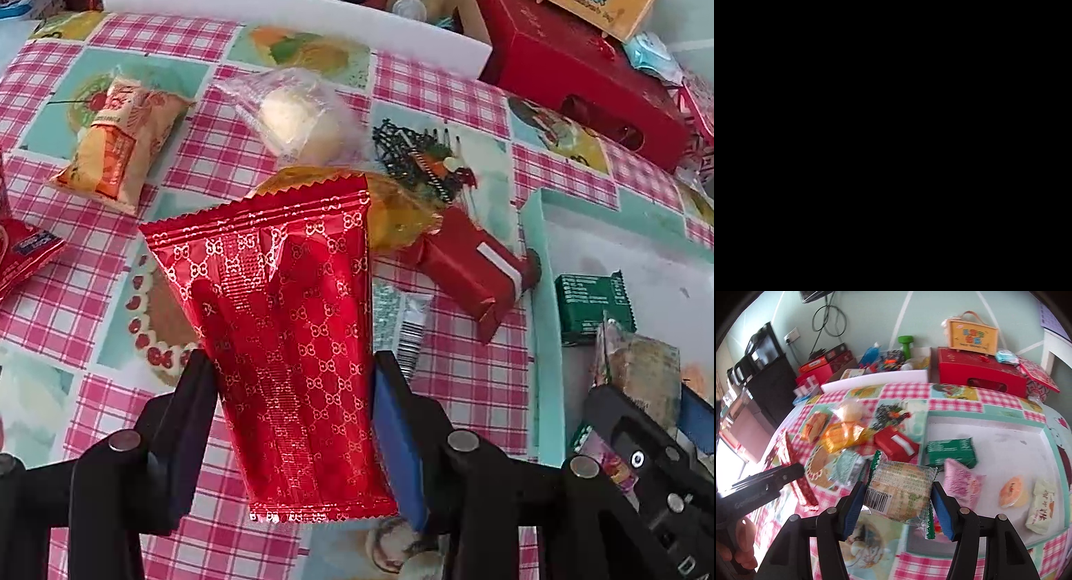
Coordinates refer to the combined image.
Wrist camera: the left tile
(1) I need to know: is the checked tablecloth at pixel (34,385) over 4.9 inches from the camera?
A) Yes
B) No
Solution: A
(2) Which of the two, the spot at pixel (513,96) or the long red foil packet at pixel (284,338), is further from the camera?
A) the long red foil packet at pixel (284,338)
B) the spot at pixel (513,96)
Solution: B
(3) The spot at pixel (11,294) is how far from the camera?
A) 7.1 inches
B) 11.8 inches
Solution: A
